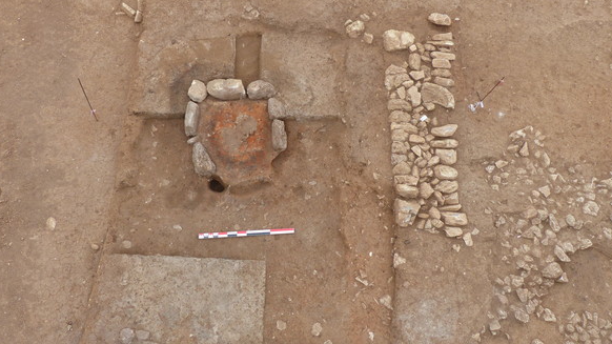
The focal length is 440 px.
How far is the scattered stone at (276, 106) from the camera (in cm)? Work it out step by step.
Endpoints: (276, 97), (276, 118)
Physical span ~ 23.1 cm
Apparent span = 118 - 97 = 21 px
Depth = focal length * physical span / apparent span = 440 * 23.1 / 21 = 484.0 cm
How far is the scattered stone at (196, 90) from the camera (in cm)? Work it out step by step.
Endpoints: (197, 79), (197, 103)
Physical span ~ 26.1 cm
Apparent span = 103 - 79 = 24 px
Depth = focal length * physical span / apparent span = 440 * 26.1 / 24 = 478.5 cm
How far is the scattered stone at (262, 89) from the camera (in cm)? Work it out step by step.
Endpoints: (246, 90), (275, 90)
Physical span ~ 32.5 cm
Apparent span = 275 - 246 = 29 px
Depth = focal length * physical span / apparent span = 440 * 32.5 / 29 = 493.1 cm
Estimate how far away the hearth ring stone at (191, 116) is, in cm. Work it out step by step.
Endpoints: (193, 101), (189, 137)
Physical span ~ 38.8 cm
Apparent span = sqrt((193 - 189)**2 + (137 - 101)**2) = 36 px
Depth = focal length * physical span / apparent span = 440 * 38.8 / 36 = 474.2 cm
